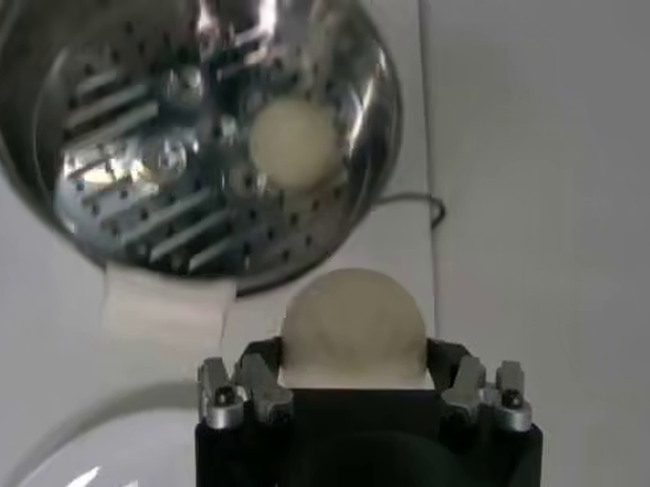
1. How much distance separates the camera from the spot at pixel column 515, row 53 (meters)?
Around 0.71 meters
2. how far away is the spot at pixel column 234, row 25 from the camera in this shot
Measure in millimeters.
Around 392 millimeters
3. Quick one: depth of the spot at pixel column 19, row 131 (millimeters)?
Around 332 millimeters
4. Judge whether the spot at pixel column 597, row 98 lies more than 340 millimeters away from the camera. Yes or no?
Yes
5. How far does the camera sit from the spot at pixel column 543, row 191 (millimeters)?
Around 648 millimeters
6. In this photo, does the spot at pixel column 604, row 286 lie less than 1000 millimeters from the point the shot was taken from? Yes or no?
Yes
